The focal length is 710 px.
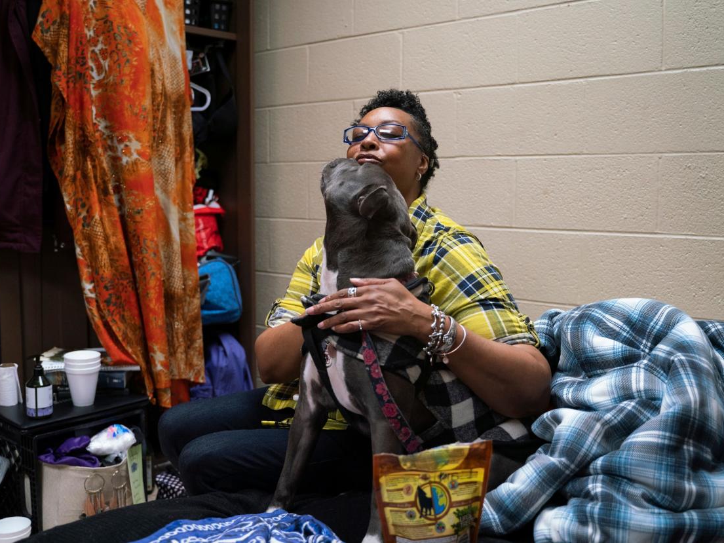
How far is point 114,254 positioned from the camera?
258cm

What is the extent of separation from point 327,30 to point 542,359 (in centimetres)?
194

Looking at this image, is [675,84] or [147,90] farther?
[147,90]

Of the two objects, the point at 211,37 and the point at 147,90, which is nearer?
the point at 147,90

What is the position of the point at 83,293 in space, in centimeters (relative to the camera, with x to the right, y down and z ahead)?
(-103, 8, 261)

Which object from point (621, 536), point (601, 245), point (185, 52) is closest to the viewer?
point (621, 536)

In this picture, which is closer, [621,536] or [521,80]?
[621,536]

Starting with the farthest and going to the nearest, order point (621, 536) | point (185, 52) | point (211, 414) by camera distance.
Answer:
1. point (185, 52)
2. point (211, 414)
3. point (621, 536)

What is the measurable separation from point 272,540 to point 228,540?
0.08 meters

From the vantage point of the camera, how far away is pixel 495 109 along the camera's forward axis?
2.47 metres

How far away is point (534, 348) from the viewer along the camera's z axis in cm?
153

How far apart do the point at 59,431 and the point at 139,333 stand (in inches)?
19.4

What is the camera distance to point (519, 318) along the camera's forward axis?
1554 mm

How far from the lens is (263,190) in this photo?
328cm

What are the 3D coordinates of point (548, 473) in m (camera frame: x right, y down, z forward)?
(0.36, 0.39, 1.36)

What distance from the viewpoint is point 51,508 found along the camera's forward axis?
2249mm

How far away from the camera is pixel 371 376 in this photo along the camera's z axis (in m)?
1.32

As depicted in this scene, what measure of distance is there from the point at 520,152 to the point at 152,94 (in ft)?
4.50

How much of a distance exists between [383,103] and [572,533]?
3.77 feet

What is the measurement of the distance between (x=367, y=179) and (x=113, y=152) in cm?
151

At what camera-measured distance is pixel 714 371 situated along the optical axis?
1.40 meters

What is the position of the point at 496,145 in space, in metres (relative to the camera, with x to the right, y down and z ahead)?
(0.47, -0.44, 2.48)

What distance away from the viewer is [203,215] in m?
3.19
